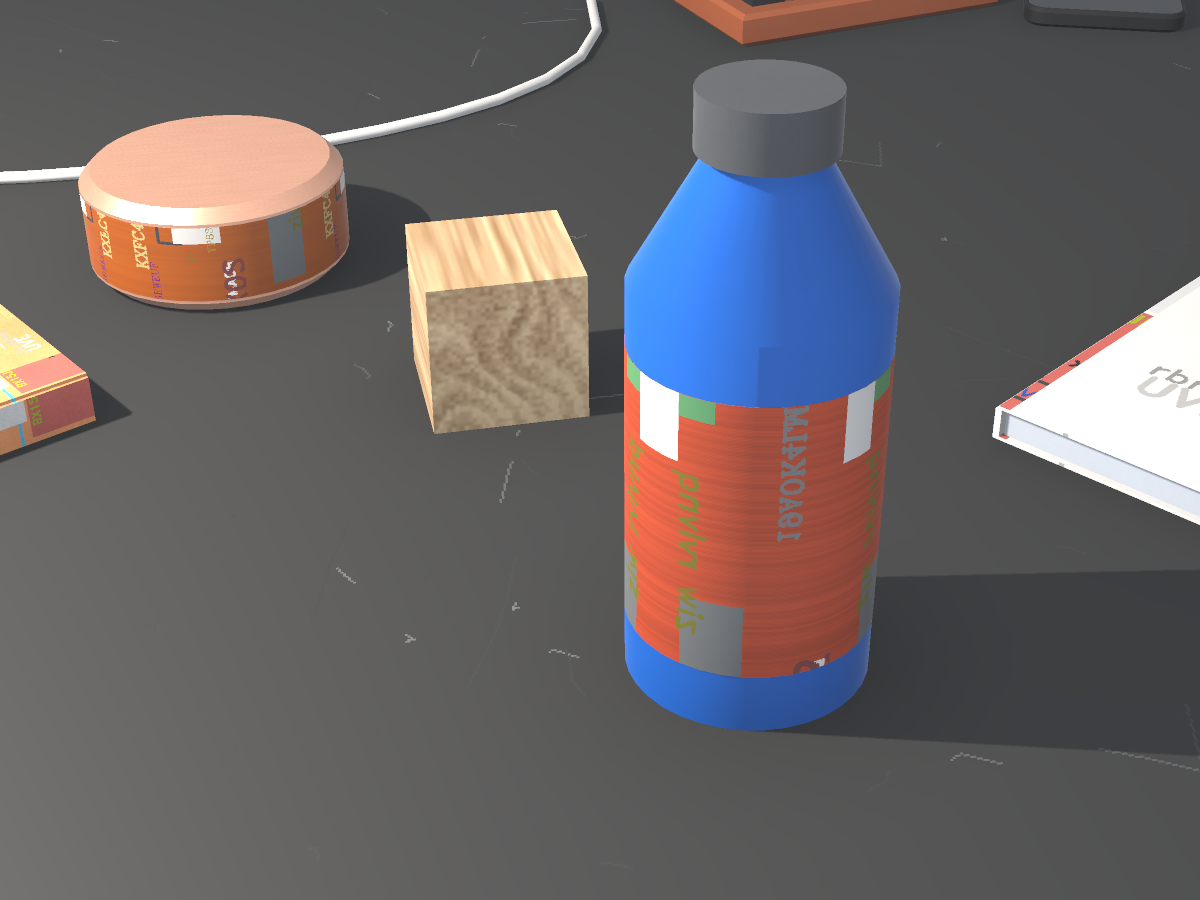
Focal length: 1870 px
| closer: the can at x=215, y=211 or the bottle at x=757, y=412 | bottle |
| distance from camera to the cube at x=498, y=320 (mm) | 512 |
| point x=792, y=329 observed depth (mm) | 365 |
